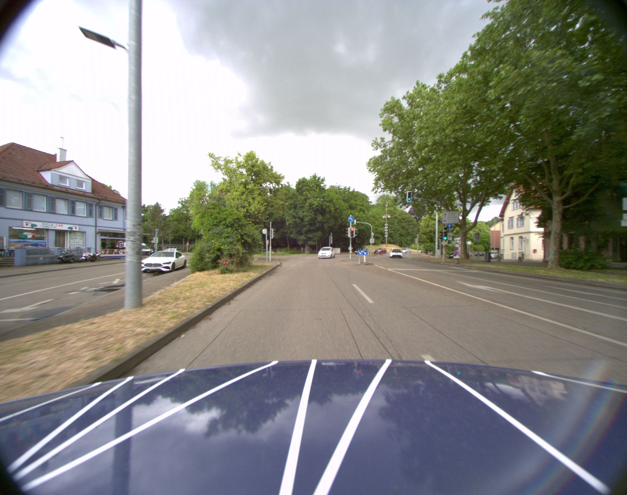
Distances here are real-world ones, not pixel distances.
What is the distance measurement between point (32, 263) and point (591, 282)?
35.5 meters

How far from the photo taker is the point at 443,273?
1334 centimetres

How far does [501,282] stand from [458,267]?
809cm

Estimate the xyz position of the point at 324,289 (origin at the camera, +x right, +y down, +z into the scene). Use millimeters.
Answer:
(367, 1563, 8659)

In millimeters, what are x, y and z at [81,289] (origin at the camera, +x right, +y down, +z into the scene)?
(-9959, 1680, 9397)

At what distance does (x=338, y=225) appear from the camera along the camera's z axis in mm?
57506

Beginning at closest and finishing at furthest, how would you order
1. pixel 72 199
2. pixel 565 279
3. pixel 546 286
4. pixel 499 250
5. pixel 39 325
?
pixel 39 325, pixel 546 286, pixel 565 279, pixel 72 199, pixel 499 250

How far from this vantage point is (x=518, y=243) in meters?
37.0

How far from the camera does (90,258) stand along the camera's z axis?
70.3 ft

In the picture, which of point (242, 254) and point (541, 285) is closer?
point (541, 285)

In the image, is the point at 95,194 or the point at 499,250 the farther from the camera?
the point at 499,250

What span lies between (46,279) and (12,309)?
8.48 m

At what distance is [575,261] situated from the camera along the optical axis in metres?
15.4

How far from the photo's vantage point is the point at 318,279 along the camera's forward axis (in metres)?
11.1

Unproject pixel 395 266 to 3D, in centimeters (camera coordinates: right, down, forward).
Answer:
(655, 133, 1796)

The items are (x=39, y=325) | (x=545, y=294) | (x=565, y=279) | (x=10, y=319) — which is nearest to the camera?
(x=39, y=325)

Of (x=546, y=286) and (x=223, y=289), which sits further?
(x=546, y=286)

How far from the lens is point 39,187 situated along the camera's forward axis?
67.9 feet

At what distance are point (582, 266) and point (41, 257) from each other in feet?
140

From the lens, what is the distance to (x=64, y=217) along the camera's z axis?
2290 cm

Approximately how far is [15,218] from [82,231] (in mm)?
4947

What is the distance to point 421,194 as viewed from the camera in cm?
2985

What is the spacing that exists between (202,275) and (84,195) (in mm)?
24252
